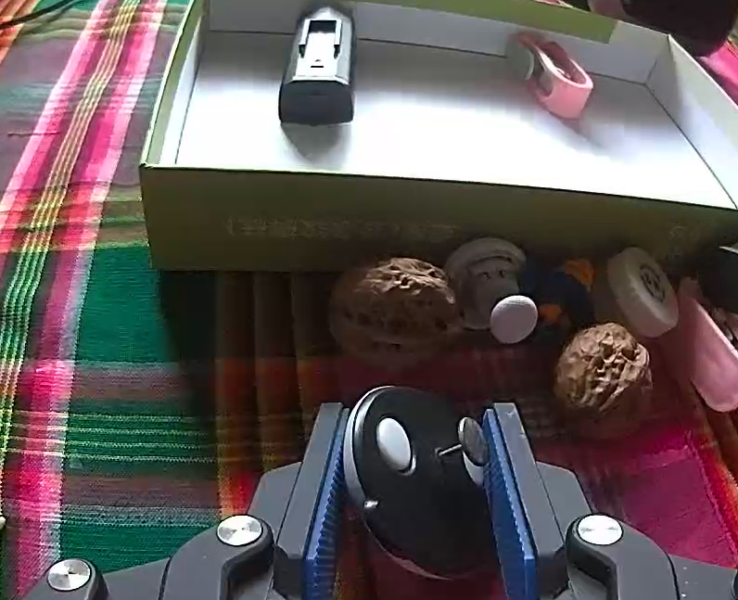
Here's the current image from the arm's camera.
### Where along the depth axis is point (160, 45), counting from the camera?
8.7 inches

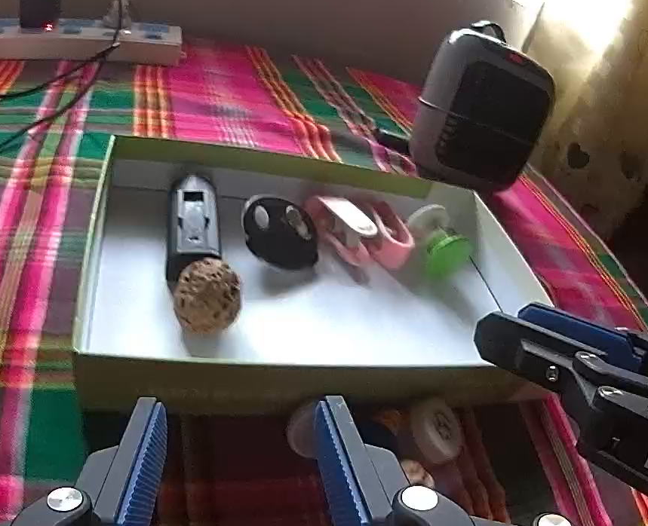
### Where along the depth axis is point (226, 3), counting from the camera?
21.0 inches

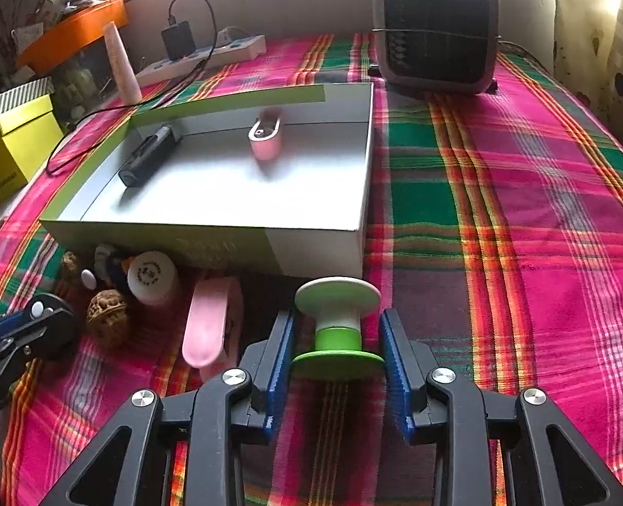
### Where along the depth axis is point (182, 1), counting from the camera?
17.4 inches

